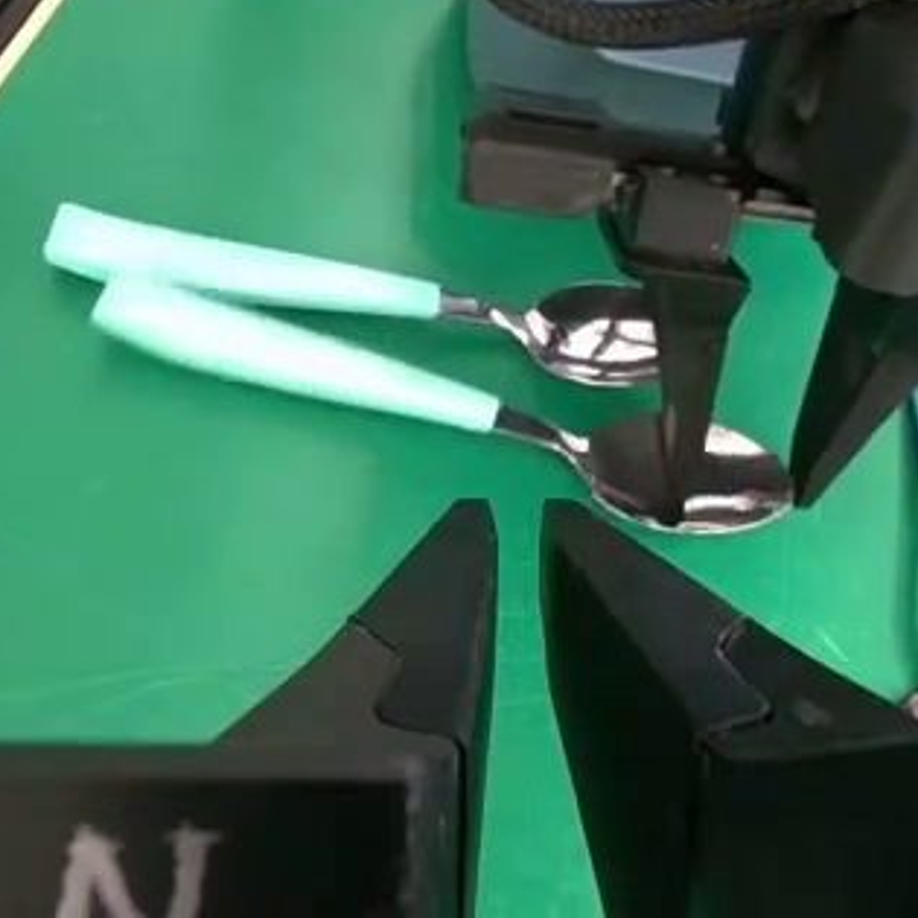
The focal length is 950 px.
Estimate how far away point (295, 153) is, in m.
0.306
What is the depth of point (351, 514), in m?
0.245
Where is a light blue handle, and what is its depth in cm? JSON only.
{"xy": [222, 339], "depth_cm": 24.9}
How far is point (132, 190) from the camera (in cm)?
28.3
